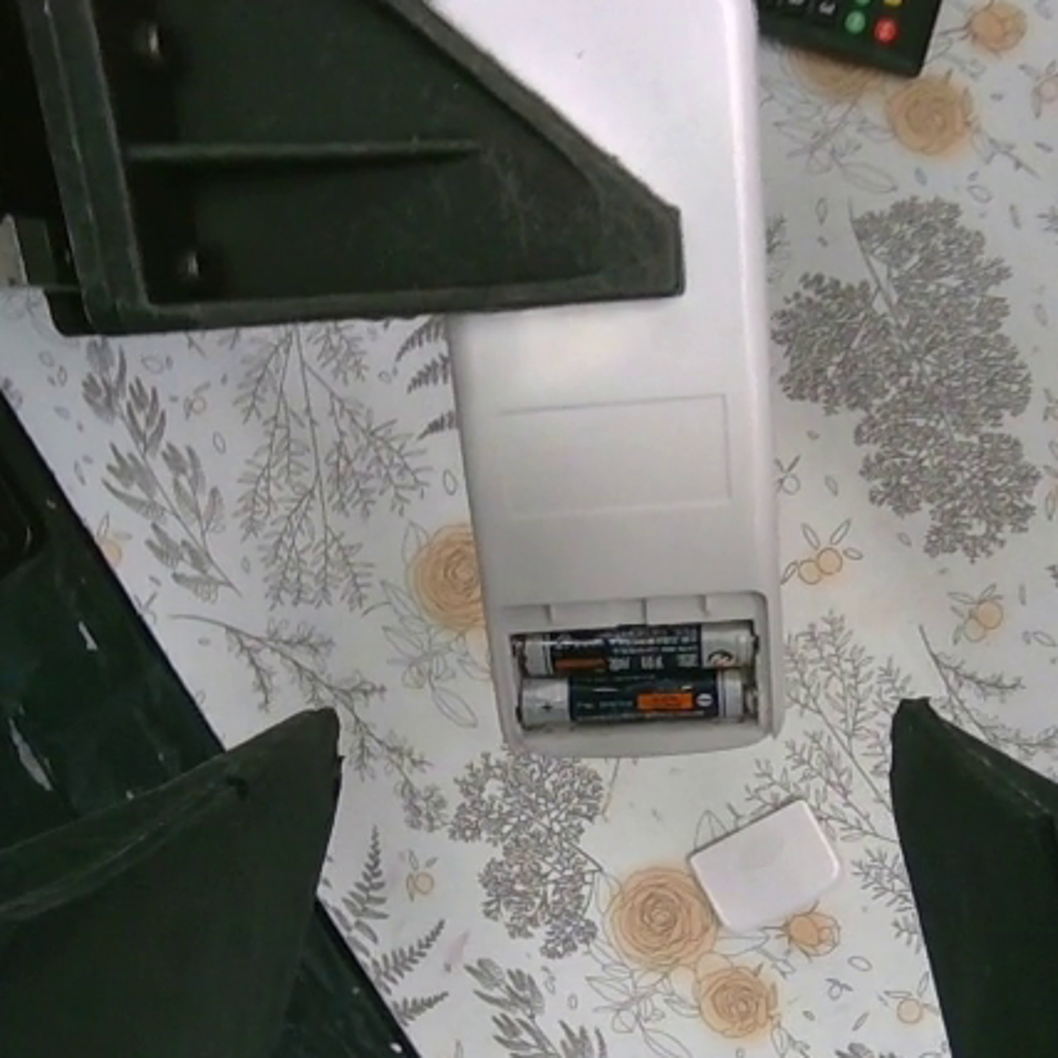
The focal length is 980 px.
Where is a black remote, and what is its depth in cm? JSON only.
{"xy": [883, 35], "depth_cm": 33.3}
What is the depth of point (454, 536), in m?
0.362
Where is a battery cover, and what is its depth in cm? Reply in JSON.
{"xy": [761, 873], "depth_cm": 35.6}
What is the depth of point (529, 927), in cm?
36.5
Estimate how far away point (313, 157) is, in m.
0.140
